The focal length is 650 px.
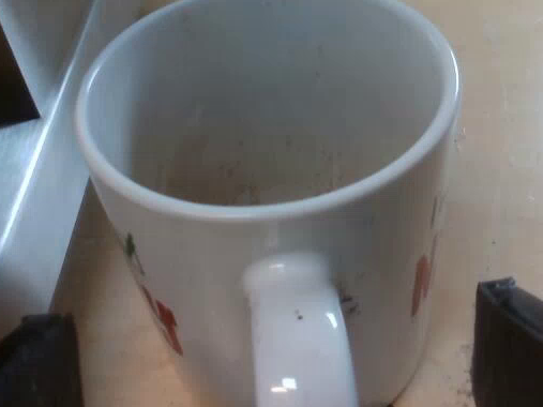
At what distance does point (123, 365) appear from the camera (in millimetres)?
205

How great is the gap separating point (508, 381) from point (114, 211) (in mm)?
81

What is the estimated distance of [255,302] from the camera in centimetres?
12.1

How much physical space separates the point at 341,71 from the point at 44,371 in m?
0.112

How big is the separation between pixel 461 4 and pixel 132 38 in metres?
0.220

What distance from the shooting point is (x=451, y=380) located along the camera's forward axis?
0.193 metres

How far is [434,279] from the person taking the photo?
0.217m

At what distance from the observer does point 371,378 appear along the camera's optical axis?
16.7 centimetres

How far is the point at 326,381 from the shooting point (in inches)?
4.36

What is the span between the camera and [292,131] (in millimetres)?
196

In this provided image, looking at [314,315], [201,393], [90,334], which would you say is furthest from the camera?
[90,334]

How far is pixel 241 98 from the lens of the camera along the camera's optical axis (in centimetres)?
18.6

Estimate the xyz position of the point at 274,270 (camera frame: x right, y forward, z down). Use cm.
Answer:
(0.1, 12.1, 1.2)

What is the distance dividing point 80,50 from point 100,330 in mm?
97

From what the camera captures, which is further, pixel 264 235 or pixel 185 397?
pixel 185 397

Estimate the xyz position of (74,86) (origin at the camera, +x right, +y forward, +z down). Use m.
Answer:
(-0.067, 0.224, -0.040)

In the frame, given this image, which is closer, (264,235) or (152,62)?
(264,235)

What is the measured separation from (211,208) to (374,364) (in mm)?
69

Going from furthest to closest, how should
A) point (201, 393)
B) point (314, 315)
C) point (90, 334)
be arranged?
point (90, 334)
point (201, 393)
point (314, 315)

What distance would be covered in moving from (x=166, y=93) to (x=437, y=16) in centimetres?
19.6

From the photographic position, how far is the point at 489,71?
0.289 meters

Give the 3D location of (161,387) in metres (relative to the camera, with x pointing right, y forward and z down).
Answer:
(-0.033, 0.199, 0.056)

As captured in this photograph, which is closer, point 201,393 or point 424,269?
point 424,269
